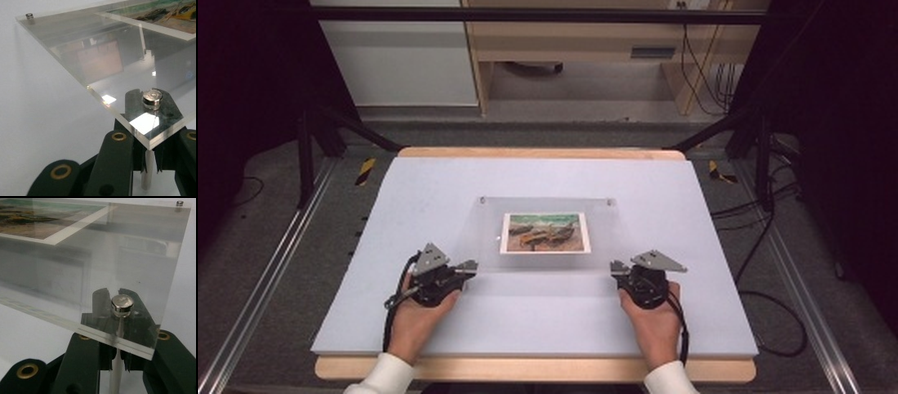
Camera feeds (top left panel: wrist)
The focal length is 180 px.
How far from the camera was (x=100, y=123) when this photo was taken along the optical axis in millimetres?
140

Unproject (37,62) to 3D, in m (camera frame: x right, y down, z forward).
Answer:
(-0.060, -0.036, 0.191)

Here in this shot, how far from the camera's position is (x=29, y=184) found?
0.12 meters

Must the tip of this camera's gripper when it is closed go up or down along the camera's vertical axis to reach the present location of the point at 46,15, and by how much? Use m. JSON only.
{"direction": "up", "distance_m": 0.120}

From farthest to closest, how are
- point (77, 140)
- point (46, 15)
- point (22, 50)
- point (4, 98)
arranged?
point (46, 15) > point (22, 50) > point (4, 98) > point (77, 140)

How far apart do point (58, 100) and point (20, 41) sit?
10.2cm

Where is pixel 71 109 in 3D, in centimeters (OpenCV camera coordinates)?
(-2.1, 1.0, 15.0)

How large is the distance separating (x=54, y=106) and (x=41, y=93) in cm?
2.0

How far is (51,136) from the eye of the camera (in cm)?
13.5

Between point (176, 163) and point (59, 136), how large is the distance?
0.09 metres

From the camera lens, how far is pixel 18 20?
239mm

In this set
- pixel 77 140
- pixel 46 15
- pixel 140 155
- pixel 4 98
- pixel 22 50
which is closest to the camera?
pixel 140 155

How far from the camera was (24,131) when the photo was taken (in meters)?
0.14

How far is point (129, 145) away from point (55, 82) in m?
0.12

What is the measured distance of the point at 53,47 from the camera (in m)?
0.19

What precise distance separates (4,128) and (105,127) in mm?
74

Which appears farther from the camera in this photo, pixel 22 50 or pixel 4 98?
pixel 22 50

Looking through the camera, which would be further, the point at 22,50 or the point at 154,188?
the point at 22,50

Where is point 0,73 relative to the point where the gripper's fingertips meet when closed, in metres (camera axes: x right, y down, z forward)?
(-0.118, -0.031, 0.072)

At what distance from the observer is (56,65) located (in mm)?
187

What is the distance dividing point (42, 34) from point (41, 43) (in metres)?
0.02

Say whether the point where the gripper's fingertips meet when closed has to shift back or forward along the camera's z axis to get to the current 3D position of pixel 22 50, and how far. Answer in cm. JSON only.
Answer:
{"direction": "forward", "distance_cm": 9.4}

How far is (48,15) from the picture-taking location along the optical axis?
9.99 inches

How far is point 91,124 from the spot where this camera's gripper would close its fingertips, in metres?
0.05

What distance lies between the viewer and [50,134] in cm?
13.7

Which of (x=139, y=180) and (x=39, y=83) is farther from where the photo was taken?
(x=39, y=83)

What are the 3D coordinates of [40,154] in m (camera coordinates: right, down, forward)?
(-0.038, 0.038, 0.128)
